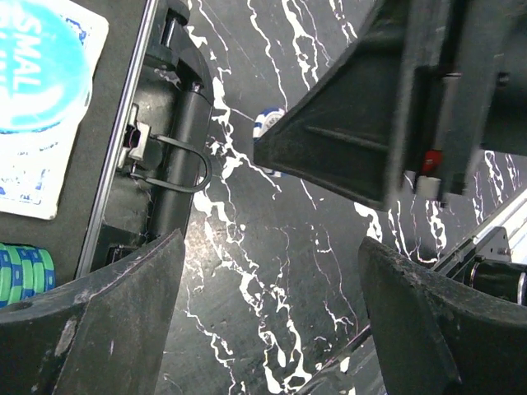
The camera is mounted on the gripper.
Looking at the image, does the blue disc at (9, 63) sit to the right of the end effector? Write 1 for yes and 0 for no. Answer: 0
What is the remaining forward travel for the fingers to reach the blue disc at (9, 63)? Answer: 0.031 metres
